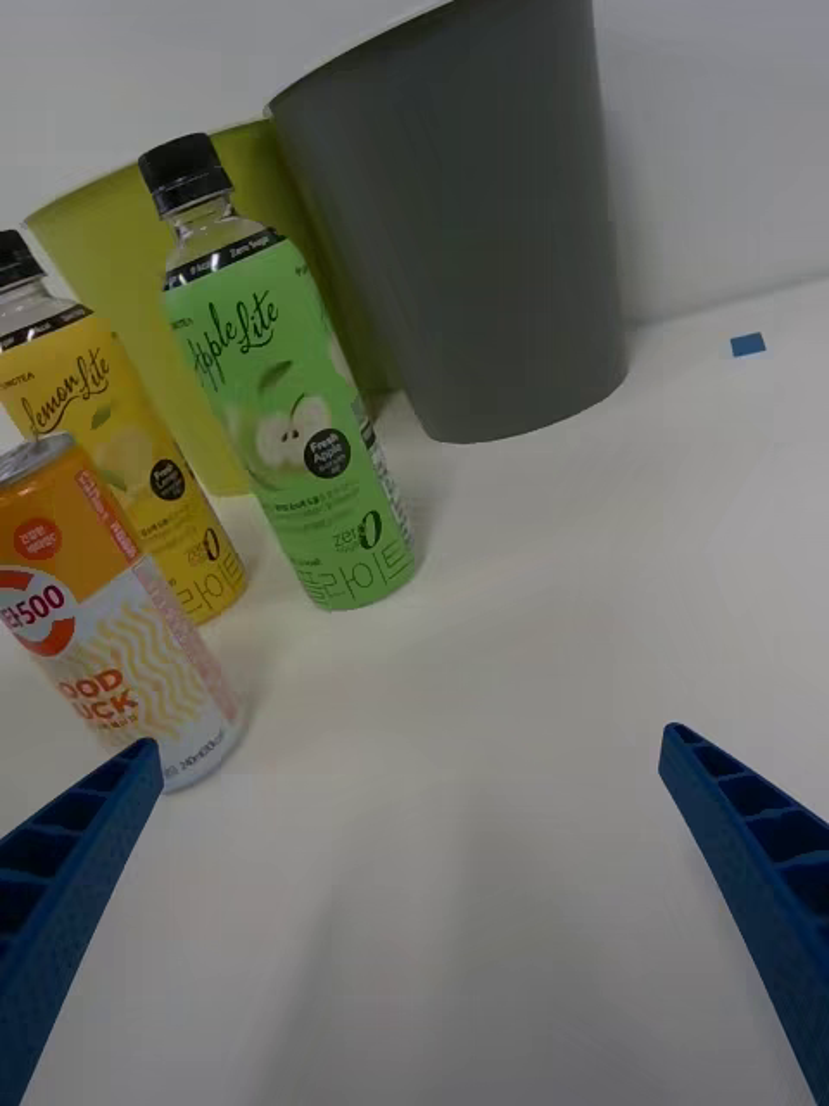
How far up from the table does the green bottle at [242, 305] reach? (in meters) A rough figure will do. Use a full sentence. The green bottle at [242, 305] rises 0.20 meters from the table.
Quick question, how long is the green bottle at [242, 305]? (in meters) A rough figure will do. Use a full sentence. Measured along its longest side, the green bottle at [242, 305] is about 0.20 meters.
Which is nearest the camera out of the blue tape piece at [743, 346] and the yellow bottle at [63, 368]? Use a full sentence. Between the blue tape piece at [743, 346] and the yellow bottle at [63, 368], the one that comes first in depth is the yellow bottle.
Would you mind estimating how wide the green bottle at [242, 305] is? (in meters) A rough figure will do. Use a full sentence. For the green bottle at [242, 305], the width is 0.06 meters.
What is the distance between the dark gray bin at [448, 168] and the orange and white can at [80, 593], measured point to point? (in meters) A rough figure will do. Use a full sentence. Taking depth into account, the dark gray bin at [448, 168] and the orange and white can at [80, 593] are 0.29 meters apart.
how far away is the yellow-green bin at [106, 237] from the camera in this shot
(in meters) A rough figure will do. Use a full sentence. The yellow-green bin at [106, 237] has a depth from the camera of 0.43 meters.
